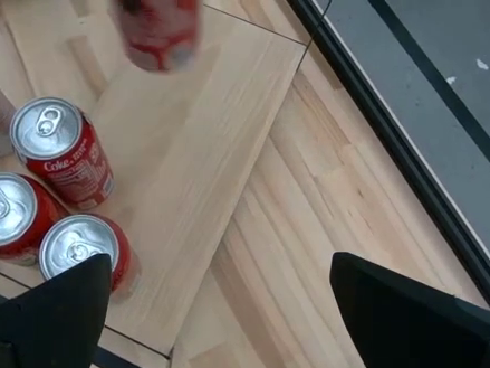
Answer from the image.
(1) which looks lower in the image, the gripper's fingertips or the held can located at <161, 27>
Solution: the gripper's fingertips
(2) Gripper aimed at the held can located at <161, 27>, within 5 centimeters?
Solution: no
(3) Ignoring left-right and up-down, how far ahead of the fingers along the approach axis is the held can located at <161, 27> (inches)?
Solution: 6.7
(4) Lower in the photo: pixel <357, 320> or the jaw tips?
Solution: pixel <357, 320>
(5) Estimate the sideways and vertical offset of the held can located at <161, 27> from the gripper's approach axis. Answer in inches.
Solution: 1.2 left; 3.2 up
